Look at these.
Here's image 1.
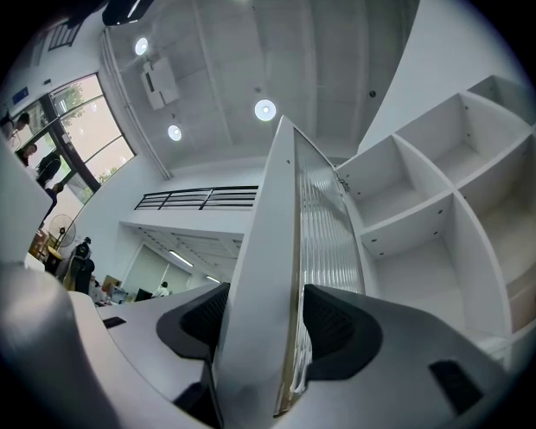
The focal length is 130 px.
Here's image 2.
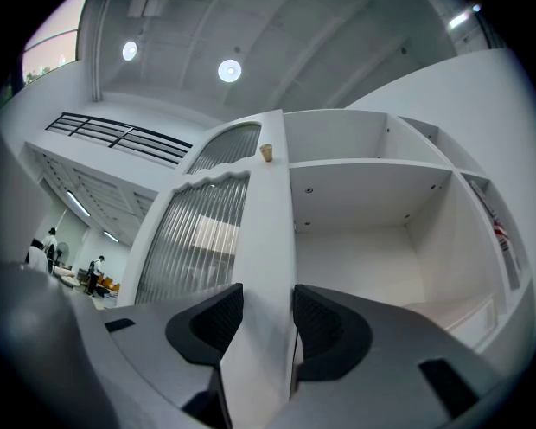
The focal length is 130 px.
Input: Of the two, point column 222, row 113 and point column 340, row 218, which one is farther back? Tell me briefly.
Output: It's point column 222, row 113.
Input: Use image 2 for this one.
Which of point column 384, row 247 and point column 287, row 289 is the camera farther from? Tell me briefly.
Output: Point column 384, row 247, it's more distant.
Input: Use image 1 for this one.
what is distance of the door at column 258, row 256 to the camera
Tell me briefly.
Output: Depth: 0.095 metres.
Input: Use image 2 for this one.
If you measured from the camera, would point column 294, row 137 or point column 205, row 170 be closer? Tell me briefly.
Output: It looks like point column 205, row 170 is nearer.
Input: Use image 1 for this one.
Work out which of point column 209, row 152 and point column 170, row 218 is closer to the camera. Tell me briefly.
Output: Point column 170, row 218 sits closer.
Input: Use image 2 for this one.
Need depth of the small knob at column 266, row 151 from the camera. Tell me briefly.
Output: Estimated at 0.160 metres.
